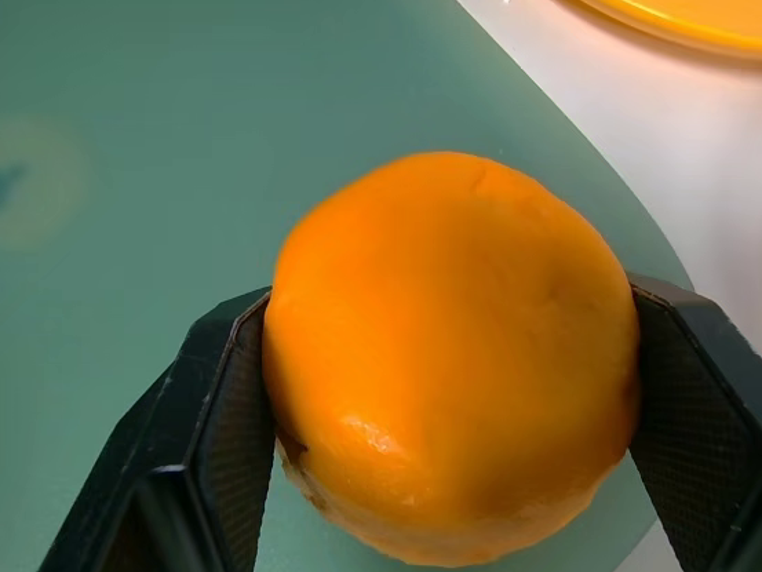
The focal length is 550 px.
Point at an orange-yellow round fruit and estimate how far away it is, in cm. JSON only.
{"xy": [451, 335], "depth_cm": 7.0}
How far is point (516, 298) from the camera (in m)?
0.073
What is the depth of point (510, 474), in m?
0.066
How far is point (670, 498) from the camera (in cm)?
7.3
